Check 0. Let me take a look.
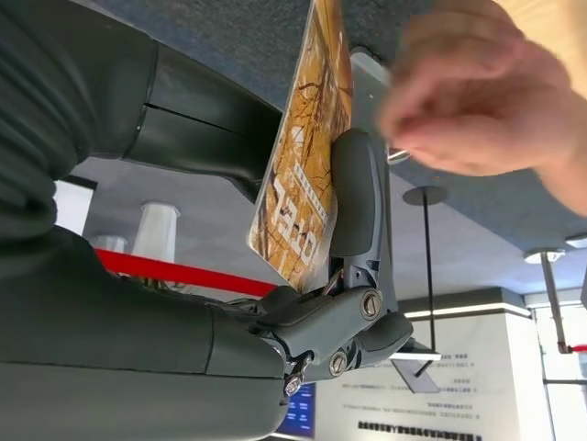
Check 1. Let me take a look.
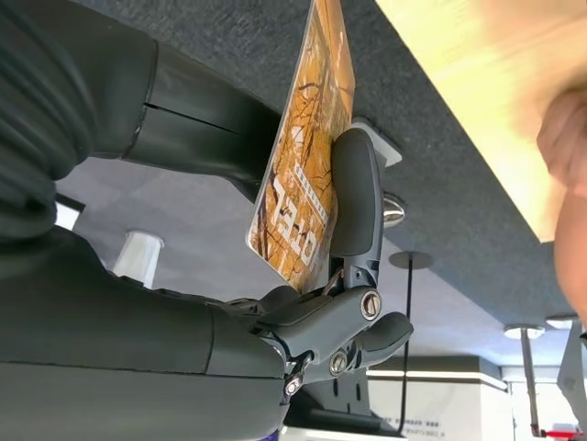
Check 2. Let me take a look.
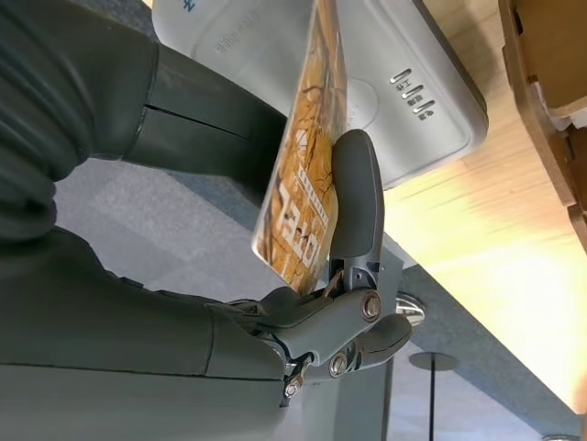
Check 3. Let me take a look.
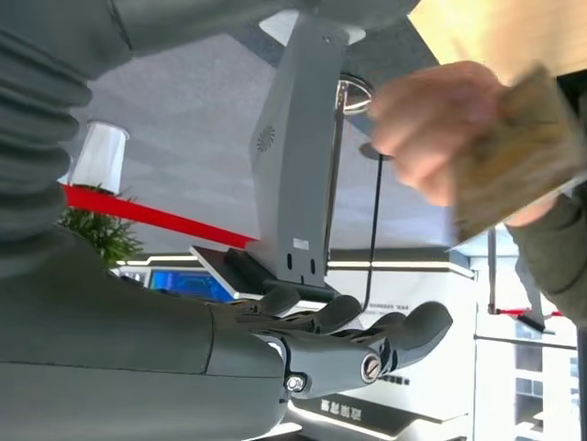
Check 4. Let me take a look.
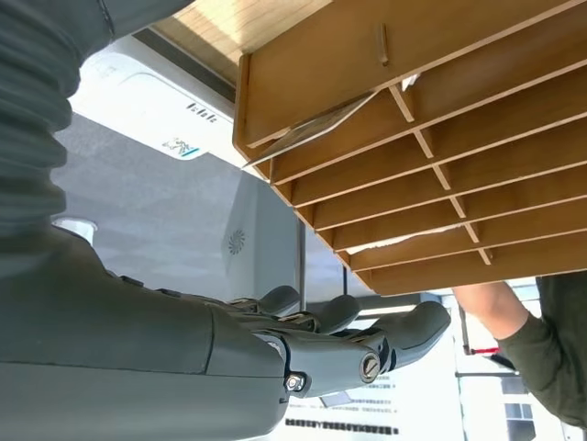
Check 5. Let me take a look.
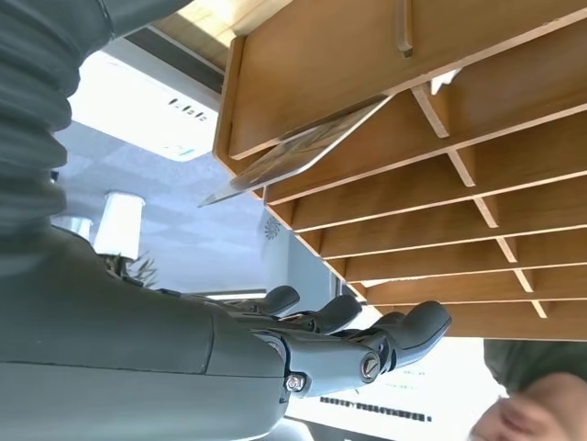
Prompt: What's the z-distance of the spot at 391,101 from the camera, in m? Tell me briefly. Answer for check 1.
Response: The depth of the spot at 391,101 is 1.30 meters.

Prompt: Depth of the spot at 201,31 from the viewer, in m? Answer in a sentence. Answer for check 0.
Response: Along the camera's viewing axis, the spot at 201,31 is 1.34 meters out.

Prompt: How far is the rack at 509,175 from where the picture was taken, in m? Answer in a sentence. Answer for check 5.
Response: Seen from the camera, the rack at 509,175 lies at a depth of 0.14 meters.

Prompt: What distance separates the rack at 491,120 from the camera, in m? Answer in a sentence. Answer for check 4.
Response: The estimated depth of the rack at 491,120 from the camera is 0.20 meters.

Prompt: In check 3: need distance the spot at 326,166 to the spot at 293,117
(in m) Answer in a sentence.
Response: The segment joining the spot at 326,166 and the spot at 293,117 has a length of 0.20 meters.

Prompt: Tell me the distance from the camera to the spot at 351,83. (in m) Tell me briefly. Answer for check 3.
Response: The spot at 351,83 is at a depth of 1.72 meters.

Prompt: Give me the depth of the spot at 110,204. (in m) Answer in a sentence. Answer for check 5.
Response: The distance between the lens and the spot at 110,204 is 2.51 meters.

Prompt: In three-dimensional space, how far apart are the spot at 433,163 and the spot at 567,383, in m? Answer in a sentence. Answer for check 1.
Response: A string stretched from the spot at 433,163 to the spot at 567,383 would measure 2.02 meters.

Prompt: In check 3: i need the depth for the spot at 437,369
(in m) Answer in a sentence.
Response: The distance between the lens and the spot at 437,369 is 3.80 meters.

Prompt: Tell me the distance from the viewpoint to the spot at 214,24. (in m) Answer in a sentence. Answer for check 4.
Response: Judging by eye, the spot at 214,24 is 0.25 meters from the camera.

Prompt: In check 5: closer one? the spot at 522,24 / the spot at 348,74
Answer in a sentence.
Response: When the spot at 522,24 and the spot at 348,74 are compared by distance to the camera, the closer is the spot at 522,24.

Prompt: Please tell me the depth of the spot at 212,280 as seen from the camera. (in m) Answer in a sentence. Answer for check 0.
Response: From where the picture was taken, the spot at 212,280 is about 1.13 meters away.

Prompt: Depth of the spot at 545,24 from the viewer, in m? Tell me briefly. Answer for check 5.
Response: The depth of the spot at 545,24 is 0.10 meters.

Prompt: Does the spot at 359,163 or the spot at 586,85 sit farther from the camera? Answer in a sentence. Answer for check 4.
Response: Between the spot at 359,163 and the spot at 586,85, the one lying at greater depth is the spot at 359,163.

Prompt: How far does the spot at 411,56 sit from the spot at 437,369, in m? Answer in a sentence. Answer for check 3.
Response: The spot at 437,369 and the spot at 411,56 sit about 3.20 meters from each other.

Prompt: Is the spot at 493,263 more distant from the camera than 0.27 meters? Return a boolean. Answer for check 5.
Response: false

